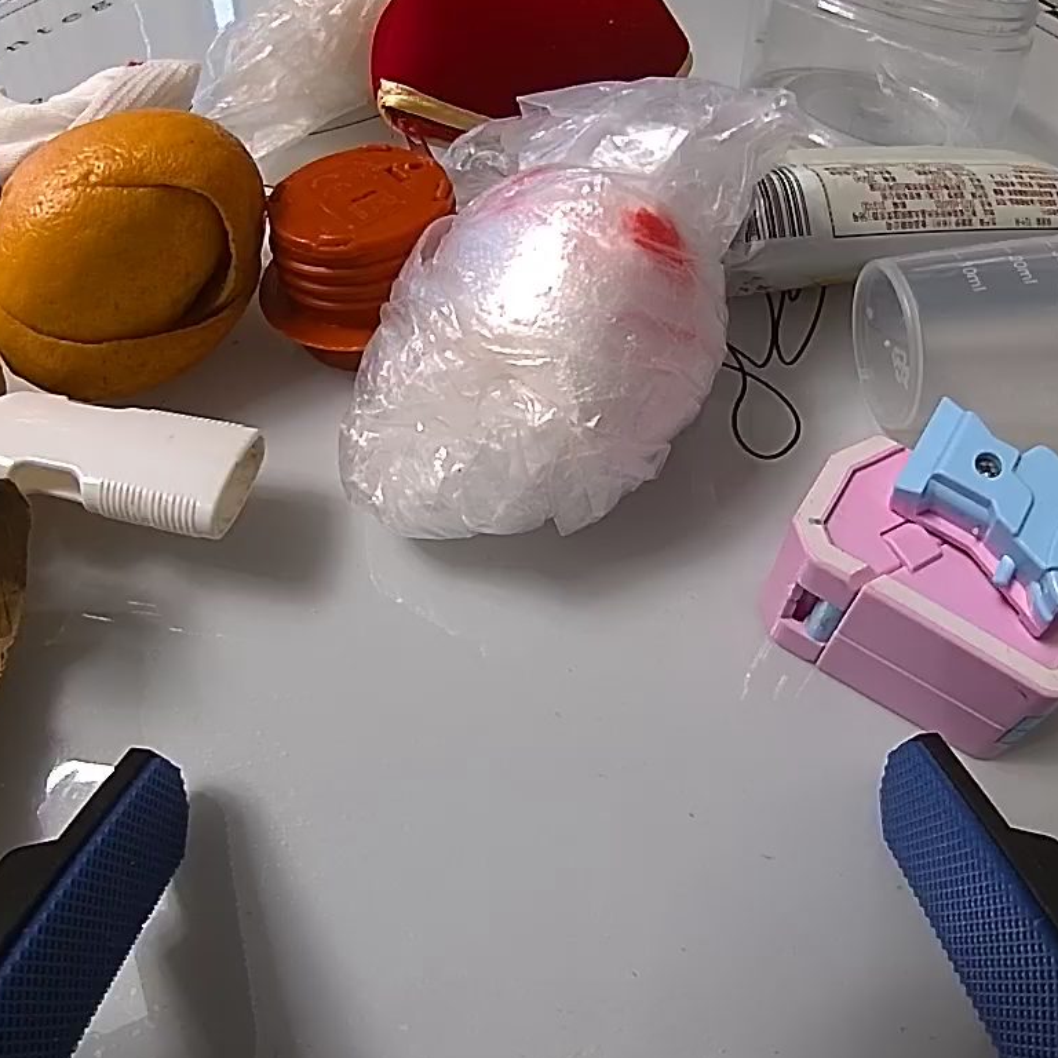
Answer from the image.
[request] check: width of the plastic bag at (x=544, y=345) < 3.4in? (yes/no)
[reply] Yes.
